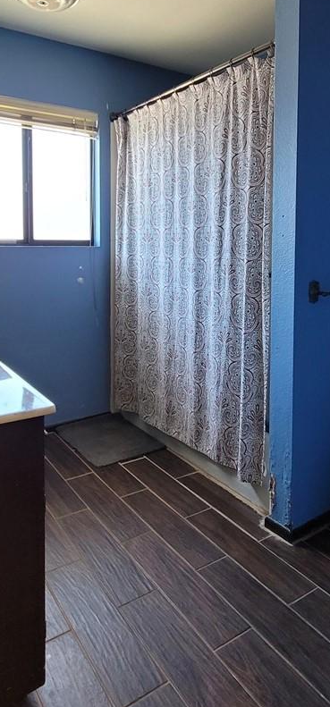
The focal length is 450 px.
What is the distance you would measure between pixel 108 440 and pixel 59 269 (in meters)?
1.09

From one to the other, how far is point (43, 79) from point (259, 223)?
1.69 meters

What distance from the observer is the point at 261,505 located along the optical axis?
7.23 ft

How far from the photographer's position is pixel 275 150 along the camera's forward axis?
1671 mm

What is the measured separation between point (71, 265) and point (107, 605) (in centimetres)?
189

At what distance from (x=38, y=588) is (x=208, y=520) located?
969mm

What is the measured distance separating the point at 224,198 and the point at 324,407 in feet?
3.37

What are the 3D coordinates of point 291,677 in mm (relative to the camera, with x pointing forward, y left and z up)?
(1431, -356, -864)

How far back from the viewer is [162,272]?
2599 mm

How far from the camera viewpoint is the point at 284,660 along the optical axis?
1.48 m

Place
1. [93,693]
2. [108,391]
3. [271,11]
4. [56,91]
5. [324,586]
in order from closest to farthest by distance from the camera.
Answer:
[93,693] < [324,586] < [271,11] < [56,91] < [108,391]

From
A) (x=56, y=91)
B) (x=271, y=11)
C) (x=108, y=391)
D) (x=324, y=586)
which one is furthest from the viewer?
(x=108, y=391)

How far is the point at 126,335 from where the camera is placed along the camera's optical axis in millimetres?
3038

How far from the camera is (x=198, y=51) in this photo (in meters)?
2.62

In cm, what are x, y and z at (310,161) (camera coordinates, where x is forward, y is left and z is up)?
(163, -57, 75)

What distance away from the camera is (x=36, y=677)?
1.38m

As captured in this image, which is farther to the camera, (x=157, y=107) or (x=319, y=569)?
(x=157, y=107)

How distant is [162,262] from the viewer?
2585 millimetres

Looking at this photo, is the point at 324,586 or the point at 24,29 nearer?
the point at 324,586

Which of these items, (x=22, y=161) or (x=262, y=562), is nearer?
(x=262, y=562)

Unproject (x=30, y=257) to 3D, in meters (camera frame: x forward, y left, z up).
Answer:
(2.75, 0.81, 0.60)

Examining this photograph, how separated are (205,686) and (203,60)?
10.4 feet

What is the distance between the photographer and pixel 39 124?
2.57 meters
